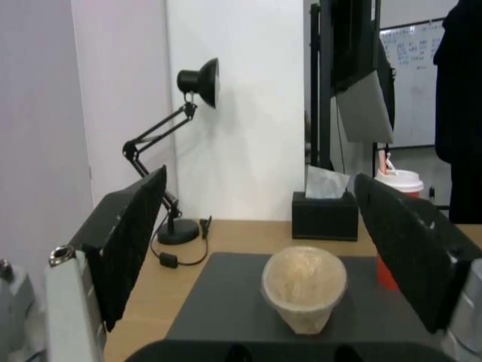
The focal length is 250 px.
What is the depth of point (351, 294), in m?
0.52
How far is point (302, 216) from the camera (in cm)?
77.4
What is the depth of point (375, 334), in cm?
41.8
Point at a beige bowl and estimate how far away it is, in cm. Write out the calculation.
Pixel: (304, 283)
Edges: (266, 265), (334, 306)
Span in the image = sqrt((334 - 266)^2 + (306 - 265)^2) = 79 px
Real span ≈ 14.7 cm
Depth = focal length * real span / span in the image = 250 * 14.7 / 79 = 46.5 cm
